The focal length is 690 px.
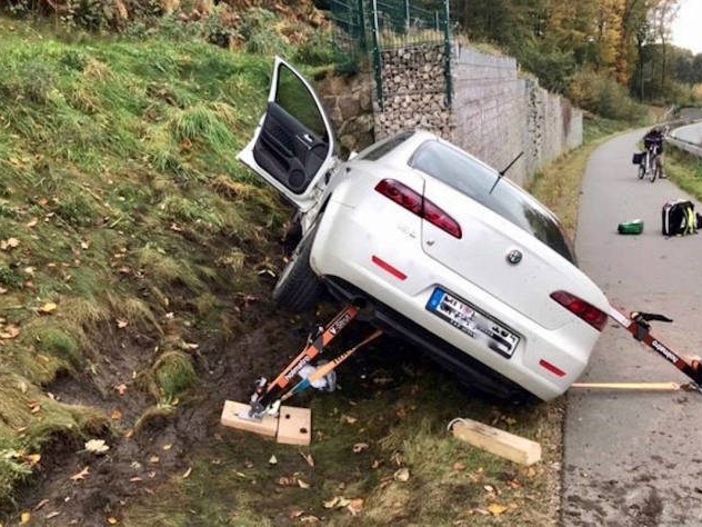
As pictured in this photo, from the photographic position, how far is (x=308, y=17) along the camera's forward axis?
1934cm

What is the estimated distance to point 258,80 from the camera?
11.3 meters

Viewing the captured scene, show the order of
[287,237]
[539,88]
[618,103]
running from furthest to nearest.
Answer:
1. [618,103]
2. [539,88]
3. [287,237]

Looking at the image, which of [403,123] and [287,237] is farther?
[403,123]

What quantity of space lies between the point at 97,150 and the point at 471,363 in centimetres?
498

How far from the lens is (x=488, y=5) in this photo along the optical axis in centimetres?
3644

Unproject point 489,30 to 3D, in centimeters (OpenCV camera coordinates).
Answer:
(735, -1237, 3701)

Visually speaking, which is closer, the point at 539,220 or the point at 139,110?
the point at 539,220

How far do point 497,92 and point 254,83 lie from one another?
5.65 metres

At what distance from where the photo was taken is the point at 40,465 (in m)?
3.82

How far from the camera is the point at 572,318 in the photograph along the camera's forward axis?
4.32 meters

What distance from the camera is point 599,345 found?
20.6 feet

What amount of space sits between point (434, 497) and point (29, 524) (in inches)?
82.6

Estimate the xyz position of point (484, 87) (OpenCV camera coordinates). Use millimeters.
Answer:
(2430, -3198, 12640)

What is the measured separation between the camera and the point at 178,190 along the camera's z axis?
7.56 m

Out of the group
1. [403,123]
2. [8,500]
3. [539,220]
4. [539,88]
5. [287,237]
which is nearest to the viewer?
[8,500]

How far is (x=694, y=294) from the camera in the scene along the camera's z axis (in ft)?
25.9

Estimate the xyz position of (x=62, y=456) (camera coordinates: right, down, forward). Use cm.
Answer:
(-167, 112, 398)

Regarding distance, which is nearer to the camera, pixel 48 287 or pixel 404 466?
pixel 404 466

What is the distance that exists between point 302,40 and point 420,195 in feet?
43.2

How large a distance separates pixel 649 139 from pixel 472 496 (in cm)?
1974

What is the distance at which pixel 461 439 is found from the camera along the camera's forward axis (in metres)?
4.41

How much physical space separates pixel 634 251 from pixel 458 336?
23.2ft
